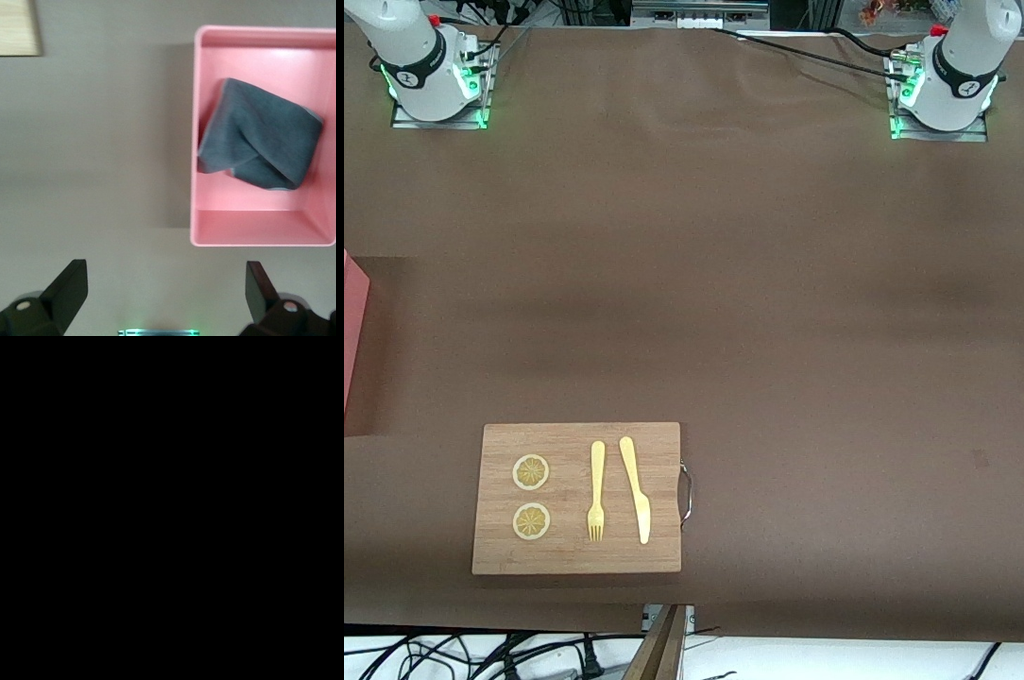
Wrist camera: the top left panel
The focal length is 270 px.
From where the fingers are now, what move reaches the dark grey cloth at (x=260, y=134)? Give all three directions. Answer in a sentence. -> For the jaws to reach the dark grey cloth at (x=260, y=134), they need to travel 13.6 centimeters to the right, 8.4 centimeters up and 29.9 centimeters forward.
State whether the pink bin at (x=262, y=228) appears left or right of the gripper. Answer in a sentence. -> Aligning the TCP with the pink bin at (x=262, y=228) requires a shift to the right.
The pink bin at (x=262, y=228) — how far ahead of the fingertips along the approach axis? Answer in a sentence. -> The axial distance from the jaws to the pink bin at (x=262, y=228) is 30.6 centimeters.
